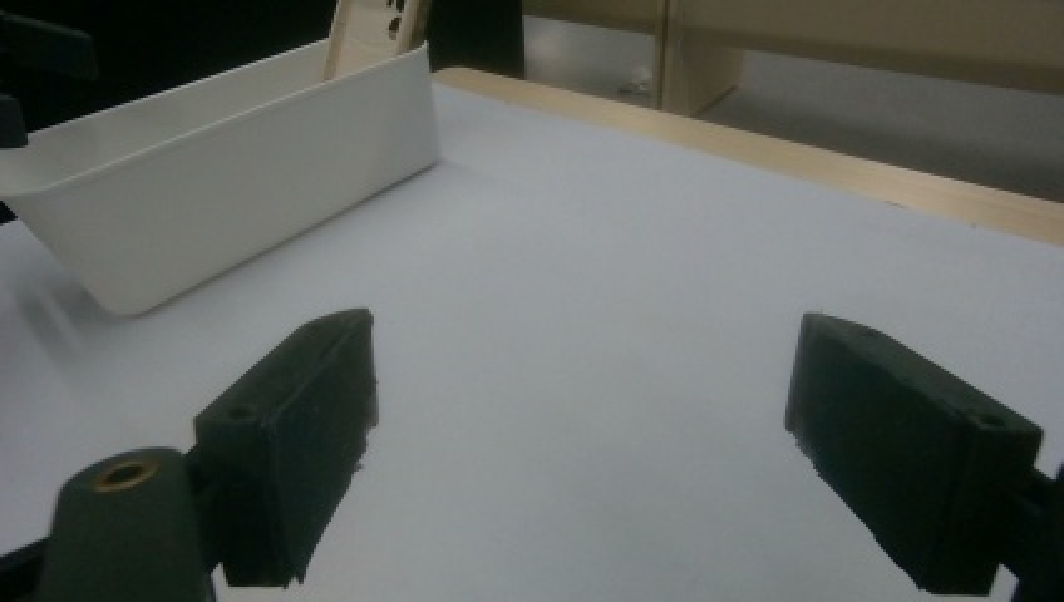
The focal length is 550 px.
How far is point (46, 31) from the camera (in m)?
0.30
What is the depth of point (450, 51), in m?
1.31
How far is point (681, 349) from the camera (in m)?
0.28
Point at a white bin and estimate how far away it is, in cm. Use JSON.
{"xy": [166, 184], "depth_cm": 31.6}
